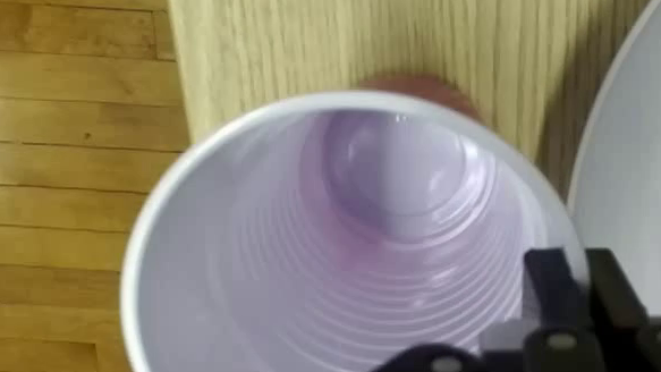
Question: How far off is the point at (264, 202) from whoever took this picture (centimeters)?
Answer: 20.8 cm.

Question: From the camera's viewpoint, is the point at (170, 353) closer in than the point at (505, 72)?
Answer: Yep.

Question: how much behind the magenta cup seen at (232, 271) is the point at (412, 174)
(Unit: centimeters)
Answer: 5.9 cm.

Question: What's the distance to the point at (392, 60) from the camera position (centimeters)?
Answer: 26.9 cm.

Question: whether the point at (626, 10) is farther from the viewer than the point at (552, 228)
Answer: Yep.

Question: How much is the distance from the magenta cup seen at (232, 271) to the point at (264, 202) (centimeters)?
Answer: 2.1 cm.

